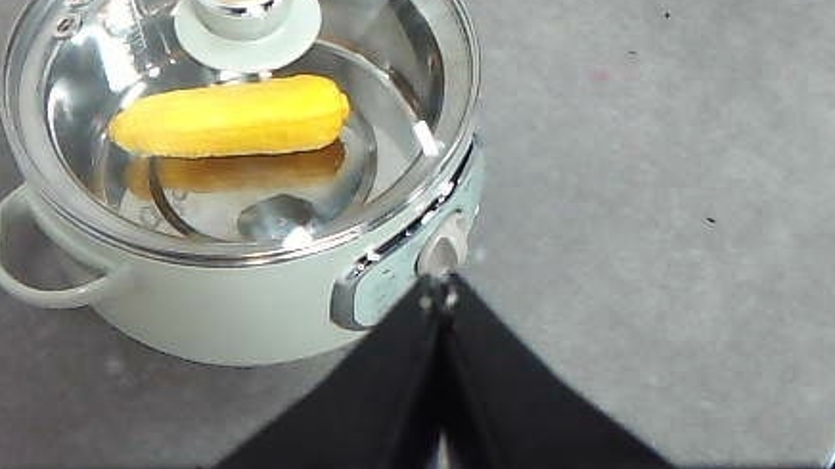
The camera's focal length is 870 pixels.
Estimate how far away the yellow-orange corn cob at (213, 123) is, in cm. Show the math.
Real size: about 13.6 cm
Endpoints: (109, 136), (349, 108)
Size in the image = sqrt((349 - 109)^2 + (136 - 108)^2) = 242 px
Depth = focal length * real size / size in the image = 870 * 13.6 / 242 = 48.9 cm
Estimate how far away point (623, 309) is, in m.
0.53
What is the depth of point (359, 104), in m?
0.56
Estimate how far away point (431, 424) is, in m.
0.11
